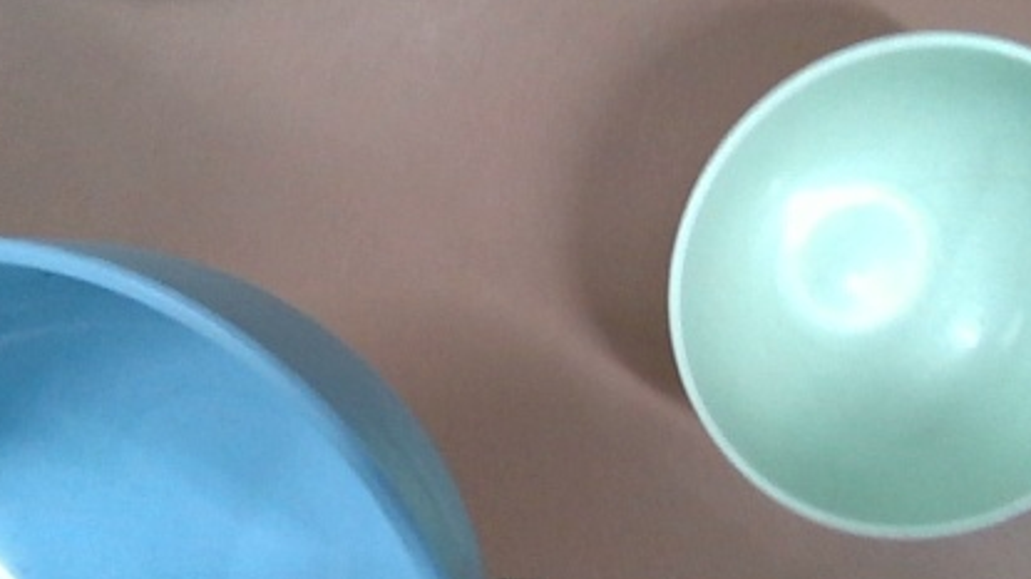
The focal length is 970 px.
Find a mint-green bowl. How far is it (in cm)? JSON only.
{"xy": [927, 249], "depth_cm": 30.2}
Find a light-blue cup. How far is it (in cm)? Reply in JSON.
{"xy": [78, 495], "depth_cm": 18.6}
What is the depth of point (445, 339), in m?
0.313
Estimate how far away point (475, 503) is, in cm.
32.3
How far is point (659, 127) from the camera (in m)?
0.301
